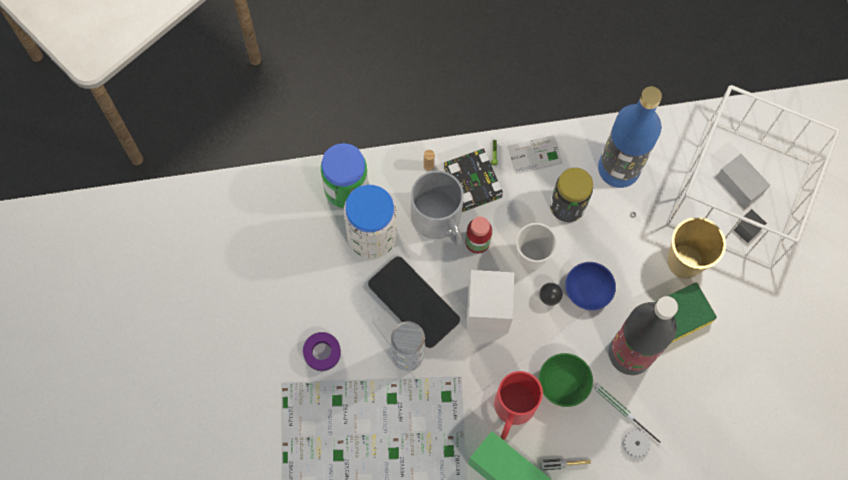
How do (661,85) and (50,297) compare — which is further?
(661,85)

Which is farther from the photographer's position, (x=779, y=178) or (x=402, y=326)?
(x=779, y=178)

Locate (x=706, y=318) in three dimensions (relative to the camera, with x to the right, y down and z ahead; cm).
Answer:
(46.9, 13.0, 204.6)

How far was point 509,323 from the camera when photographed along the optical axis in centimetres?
200.7

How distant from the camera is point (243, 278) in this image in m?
2.094

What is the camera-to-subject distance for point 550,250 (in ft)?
6.789

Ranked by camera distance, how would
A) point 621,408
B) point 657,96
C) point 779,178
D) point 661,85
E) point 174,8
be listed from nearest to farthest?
point 657,96 → point 621,408 → point 779,178 → point 174,8 → point 661,85

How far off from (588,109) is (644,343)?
48.82 inches

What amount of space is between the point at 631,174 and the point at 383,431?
0.601 meters

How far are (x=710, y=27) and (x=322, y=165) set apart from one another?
4.701ft

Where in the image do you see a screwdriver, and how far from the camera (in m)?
[560,463], 1.988 m

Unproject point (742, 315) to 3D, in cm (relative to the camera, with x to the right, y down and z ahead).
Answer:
(53.9, 12.8, 208.6)

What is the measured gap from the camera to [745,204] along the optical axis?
83.86 inches

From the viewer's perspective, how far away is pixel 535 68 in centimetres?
304.3

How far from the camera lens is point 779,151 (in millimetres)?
2175

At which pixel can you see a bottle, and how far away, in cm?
[631, 141], 197.1 cm

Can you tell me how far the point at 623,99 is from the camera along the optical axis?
3.020m

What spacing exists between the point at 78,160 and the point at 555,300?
4.620 feet

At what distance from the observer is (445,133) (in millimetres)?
2986
